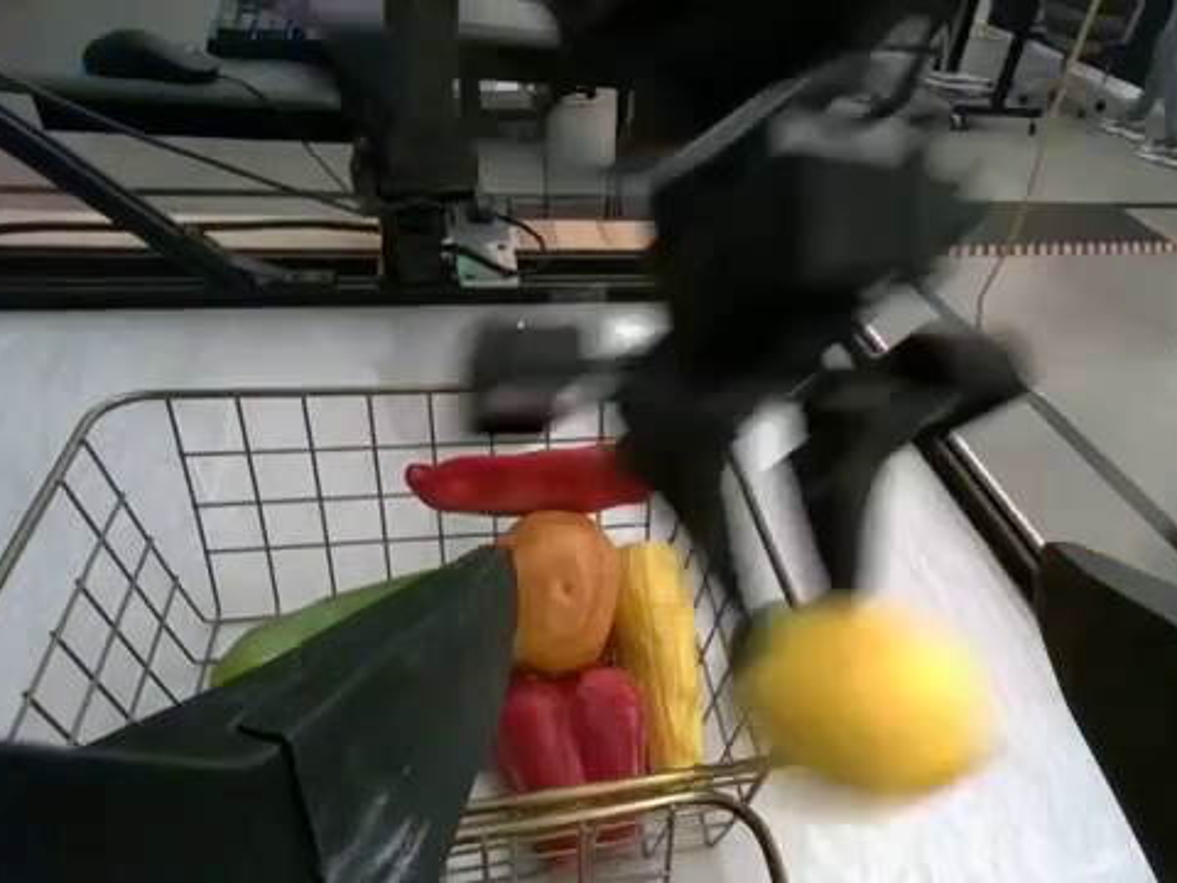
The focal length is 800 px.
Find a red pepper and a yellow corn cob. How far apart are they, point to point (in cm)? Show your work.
Red pepper: pixel (572, 479), depth ≈ 38.0 cm
Yellow corn cob: pixel (653, 621), depth ≈ 37.3 cm
Difference in the image plane ≈ 7.7 cm
Depth difference = 38.0 - 37.3 = 0.7 cm
Straight-line distance = √(difference in the image plane² + depth difference²) = √(7.7² + 0.7²) = 7.7 cm
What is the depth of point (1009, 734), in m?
0.422
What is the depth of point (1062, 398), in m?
2.439
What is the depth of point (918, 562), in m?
0.512
